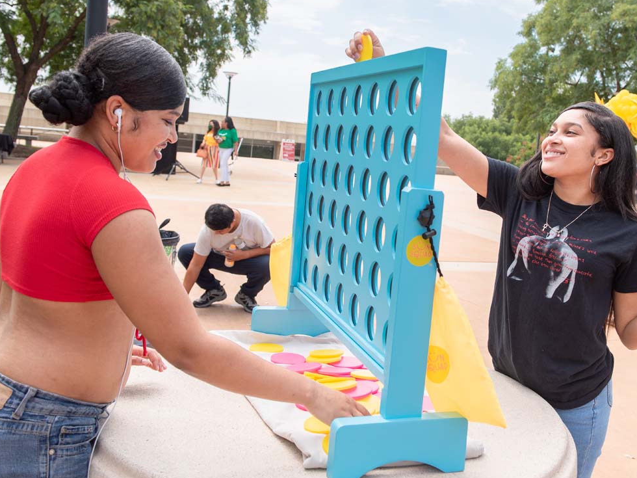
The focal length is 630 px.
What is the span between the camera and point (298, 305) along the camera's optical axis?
7.68ft

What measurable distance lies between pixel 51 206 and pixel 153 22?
14.5 metres

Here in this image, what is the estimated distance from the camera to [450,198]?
17.6m

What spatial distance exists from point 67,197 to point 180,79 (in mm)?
366

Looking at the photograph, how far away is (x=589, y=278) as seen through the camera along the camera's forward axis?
1.83 metres

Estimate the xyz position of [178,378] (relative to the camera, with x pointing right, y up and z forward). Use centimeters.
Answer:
(-43, -43, 199)

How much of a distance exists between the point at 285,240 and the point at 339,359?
0.51m

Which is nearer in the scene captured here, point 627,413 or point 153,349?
point 153,349

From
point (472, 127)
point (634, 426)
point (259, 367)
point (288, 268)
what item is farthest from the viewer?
point (472, 127)

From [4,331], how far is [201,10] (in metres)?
17.3

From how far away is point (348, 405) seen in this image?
1.50 m

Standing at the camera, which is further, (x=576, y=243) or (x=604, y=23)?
(x=604, y=23)

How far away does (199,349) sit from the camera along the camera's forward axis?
130 centimetres

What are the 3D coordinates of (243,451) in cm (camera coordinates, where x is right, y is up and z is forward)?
(-18, -52, 157)

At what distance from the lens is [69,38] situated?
16.1m

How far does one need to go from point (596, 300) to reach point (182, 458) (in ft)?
4.08

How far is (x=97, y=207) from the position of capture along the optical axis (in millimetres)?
1242

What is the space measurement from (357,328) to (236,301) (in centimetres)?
391

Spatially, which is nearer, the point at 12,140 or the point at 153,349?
the point at 153,349

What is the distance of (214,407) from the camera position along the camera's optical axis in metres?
1.82

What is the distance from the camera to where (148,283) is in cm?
124

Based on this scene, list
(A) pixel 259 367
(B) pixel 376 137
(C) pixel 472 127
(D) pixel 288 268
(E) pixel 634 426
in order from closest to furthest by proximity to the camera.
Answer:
(A) pixel 259 367 < (B) pixel 376 137 < (D) pixel 288 268 < (E) pixel 634 426 < (C) pixel 472 127

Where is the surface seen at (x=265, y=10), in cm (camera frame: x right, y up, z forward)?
(-155, 672, 1863)
